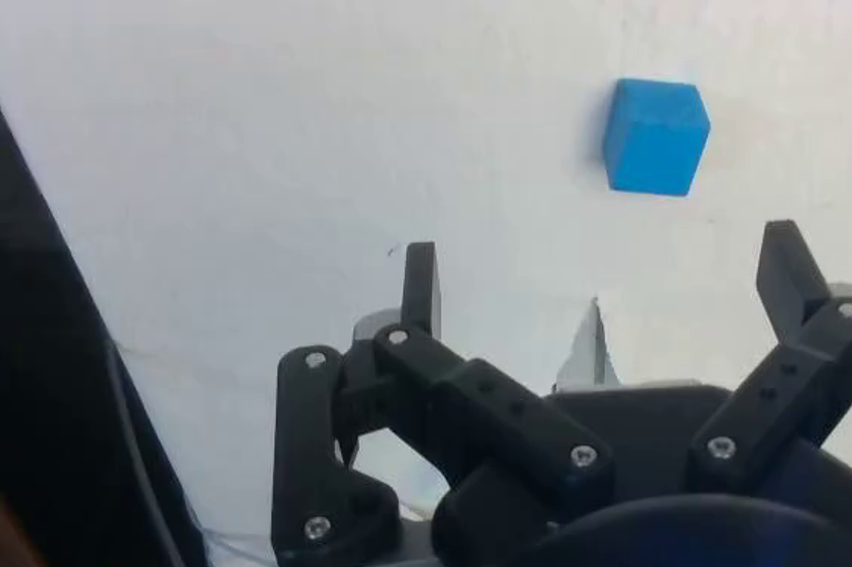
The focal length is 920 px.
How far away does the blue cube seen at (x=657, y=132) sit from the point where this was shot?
Close to 53.6 cm.
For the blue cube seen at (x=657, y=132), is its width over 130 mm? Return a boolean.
false
